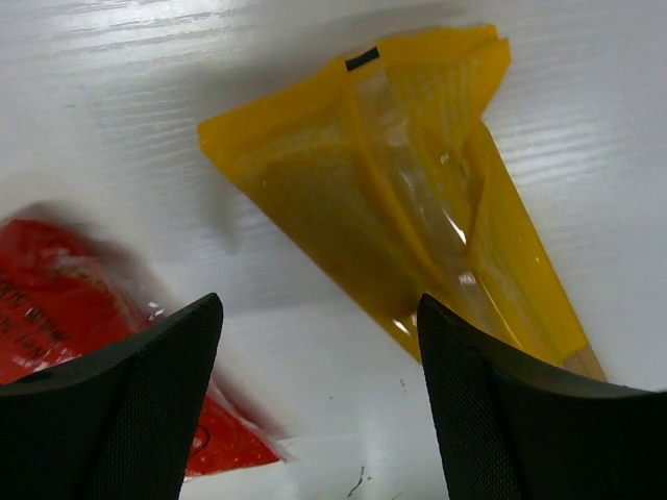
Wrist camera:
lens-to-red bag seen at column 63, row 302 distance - 5 inches
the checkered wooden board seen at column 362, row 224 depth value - Not in view
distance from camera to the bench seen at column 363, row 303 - Not in view
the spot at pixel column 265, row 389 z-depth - 8 inches
